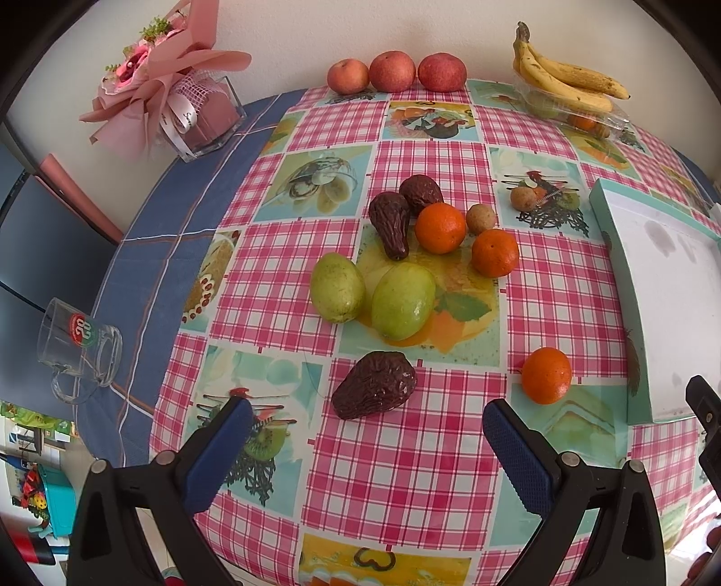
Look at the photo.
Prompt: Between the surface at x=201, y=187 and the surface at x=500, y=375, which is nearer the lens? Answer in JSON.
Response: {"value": "surface at x=500, y=375"}

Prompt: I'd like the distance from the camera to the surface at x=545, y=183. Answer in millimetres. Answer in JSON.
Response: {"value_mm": 219}

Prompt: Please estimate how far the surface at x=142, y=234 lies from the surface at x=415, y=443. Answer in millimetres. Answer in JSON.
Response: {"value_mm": 481}

